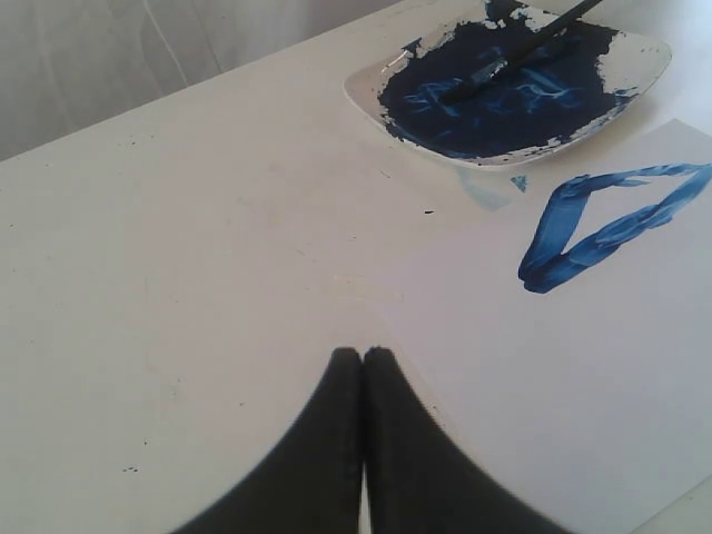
point (610,401) z-depth: 30 cm
farther of point (455,76) and point (348,396): Point (455,76)
more distant: point (552,129) or point (582,225): Point (552,129)
point (455,76) to point (610,401) dist: 36 cm
distance from point (552,129) to point (162,184): 35 cm
measured distance point (587,392) to point (348,396): 25 cm
